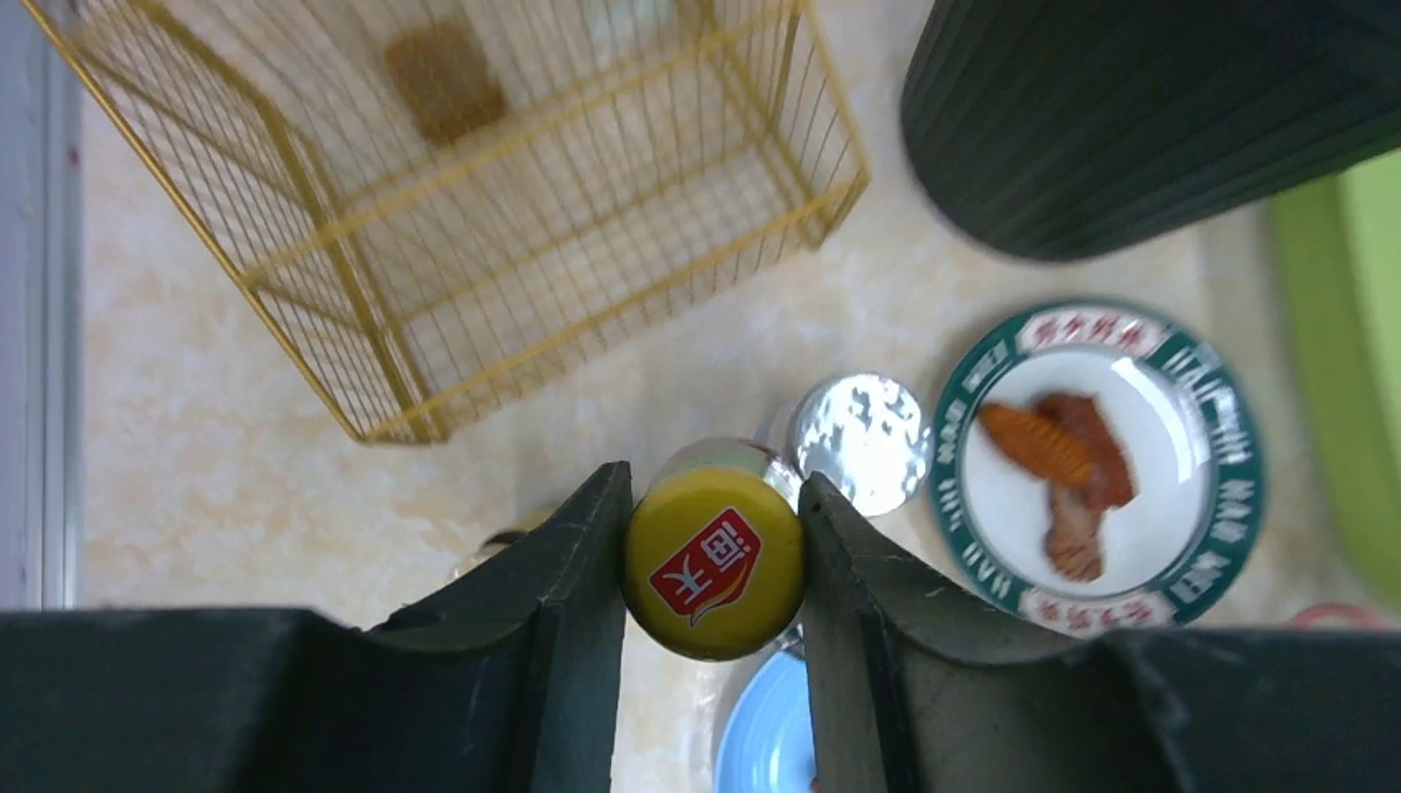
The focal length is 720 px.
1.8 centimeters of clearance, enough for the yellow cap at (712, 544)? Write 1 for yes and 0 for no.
0
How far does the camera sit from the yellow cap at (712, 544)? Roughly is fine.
In this image, the depth of the yellow cap at (712, 544) is roughly 0.12 meters.
